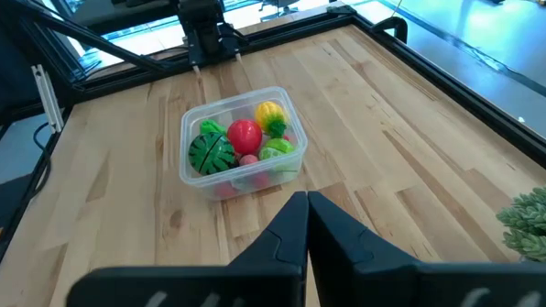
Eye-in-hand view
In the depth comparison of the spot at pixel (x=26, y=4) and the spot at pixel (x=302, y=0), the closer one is the spot at pixel (x=26, y=4).
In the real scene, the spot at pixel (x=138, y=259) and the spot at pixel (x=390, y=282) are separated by 16 in, point to point.
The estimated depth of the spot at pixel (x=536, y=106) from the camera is 65 in.
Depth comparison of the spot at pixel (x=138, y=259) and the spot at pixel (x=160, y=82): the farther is the spot at pixel (x=160, y=82).
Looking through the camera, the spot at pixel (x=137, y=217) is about 17 in away.
